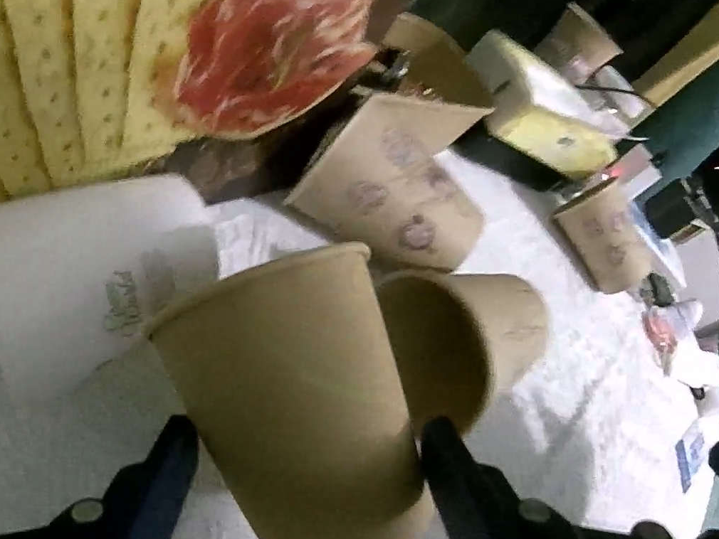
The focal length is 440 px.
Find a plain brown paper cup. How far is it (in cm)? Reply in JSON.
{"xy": [298, 417], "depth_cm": 9.6}
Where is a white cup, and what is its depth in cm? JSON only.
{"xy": [85, 275], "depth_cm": 11.1}
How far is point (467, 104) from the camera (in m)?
0.285
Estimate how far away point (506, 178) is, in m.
0.331
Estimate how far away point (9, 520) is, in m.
0.119
